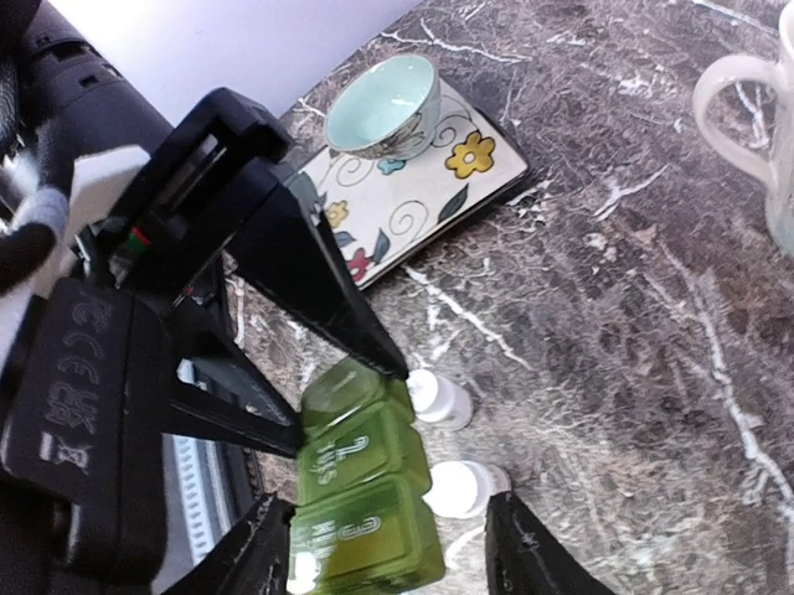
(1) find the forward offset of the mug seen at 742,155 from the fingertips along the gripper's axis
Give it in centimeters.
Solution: About 12.0 centimeters
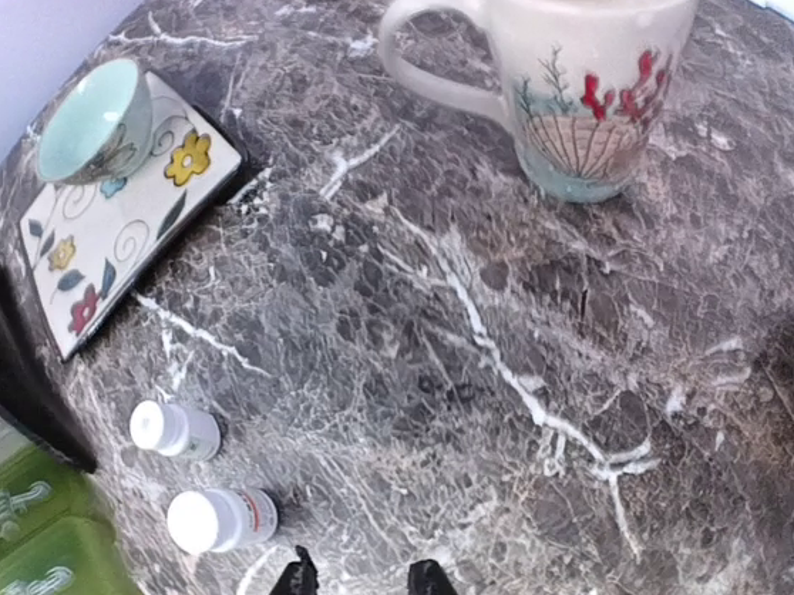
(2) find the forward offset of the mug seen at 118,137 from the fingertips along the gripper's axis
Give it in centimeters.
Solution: About 27.0 centimeters
